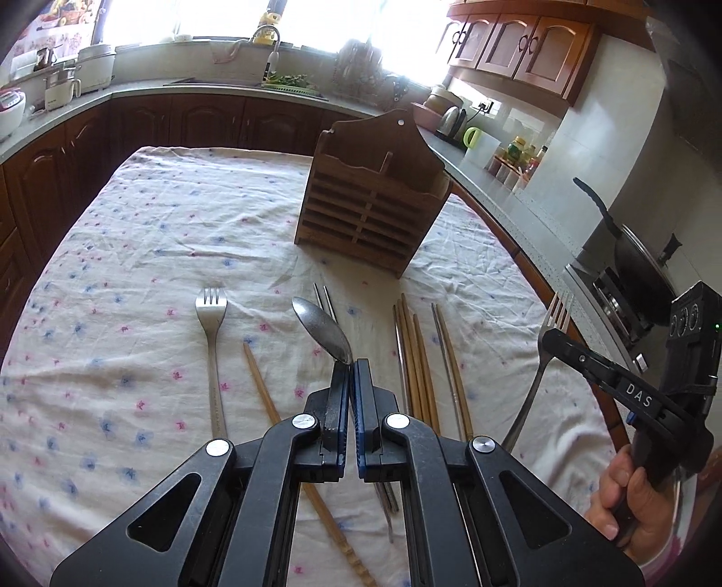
Q1. Find the real distance, not the image one, between the lone wooden chopstick located at (266, 398) and the fork located at (544, 357). Spell it out.
A1. Twenty-one centimetres

Q2. Which lies at a shorter distance from the camera: the wooden holder located at (370, 212) or the lone wooden chopstick located at (266, 398)?
A2. The lone wooden chopstick

Q3. Next, the distance between the surface at (282, 442) and the cloth-covered table located at (136, 253). Spell it out.
A3. Twenty-eight centimetres

Q4. Estimate how far from the lens the cloth-covered table located at (136, 253) is. Spell it out.
A4. Twenty-four centimetres

Q5. At what distance from the camera does the fork located at (544, 357) appear? Spell it out.
A5. Seventeen centimetres

